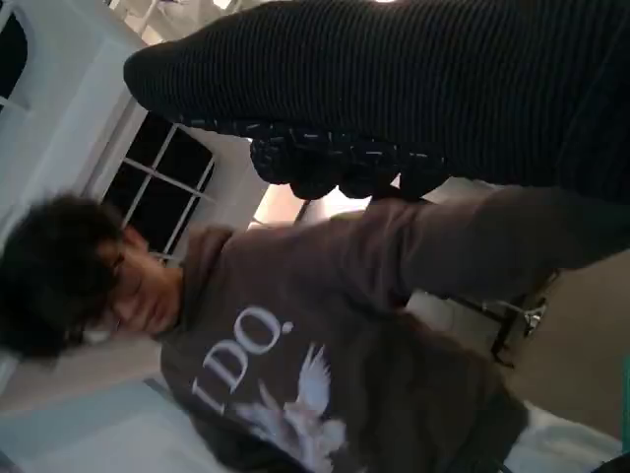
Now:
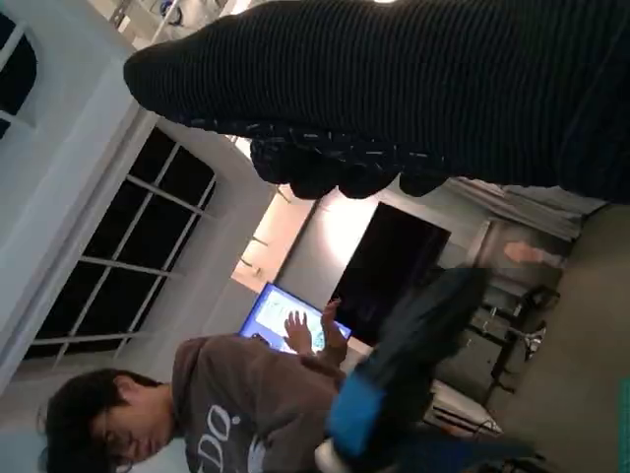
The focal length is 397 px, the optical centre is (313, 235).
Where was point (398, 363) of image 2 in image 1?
moved
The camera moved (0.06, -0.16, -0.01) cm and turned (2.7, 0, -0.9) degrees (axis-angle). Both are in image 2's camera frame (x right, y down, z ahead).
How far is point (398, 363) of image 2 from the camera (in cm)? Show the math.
In image 1: it moved, so can't triangulate
Estimated depth ≈ 23.2 cm
